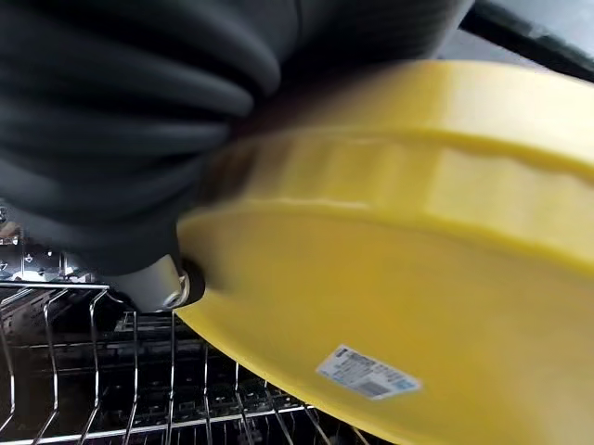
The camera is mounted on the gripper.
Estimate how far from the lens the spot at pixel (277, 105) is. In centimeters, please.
Maybe 7.4 centimeters.
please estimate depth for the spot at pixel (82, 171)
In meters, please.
0.050 meters, roughly.
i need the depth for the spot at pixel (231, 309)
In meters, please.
Estimated at 0.137 meters.
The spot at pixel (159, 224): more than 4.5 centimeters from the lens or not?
yes
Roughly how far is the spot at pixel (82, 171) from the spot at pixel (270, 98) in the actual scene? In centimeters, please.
The distance is about 4.8 centimeters.
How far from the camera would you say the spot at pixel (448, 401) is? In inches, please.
6.0 inches or so.
